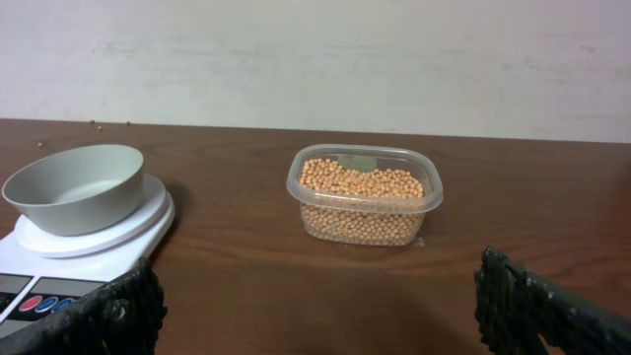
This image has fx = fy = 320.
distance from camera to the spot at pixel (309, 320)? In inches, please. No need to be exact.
11
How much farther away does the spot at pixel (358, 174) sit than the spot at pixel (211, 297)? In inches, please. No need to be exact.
4
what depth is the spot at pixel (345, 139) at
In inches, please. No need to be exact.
23
